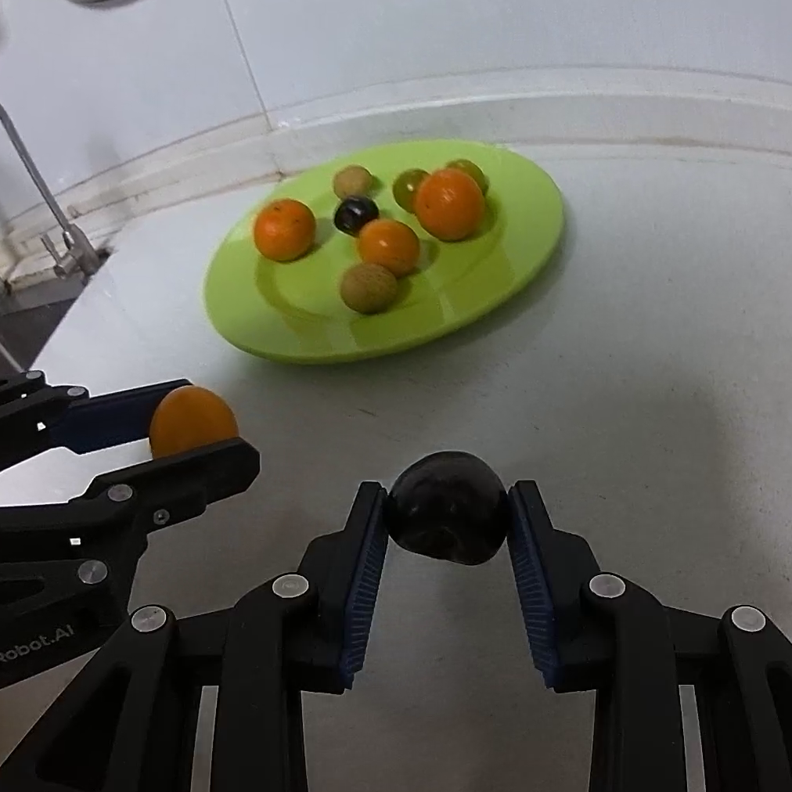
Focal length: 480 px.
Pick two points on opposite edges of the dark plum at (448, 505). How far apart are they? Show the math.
Physical size ≈ 2.6 cm
Edges: (437, 560), (460, 452)
Size in the image = √((460 - 437)² + (560 - 452)²) = 110 px
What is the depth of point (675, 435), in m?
0.17
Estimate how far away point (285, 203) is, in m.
0.27
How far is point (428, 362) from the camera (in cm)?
21.7
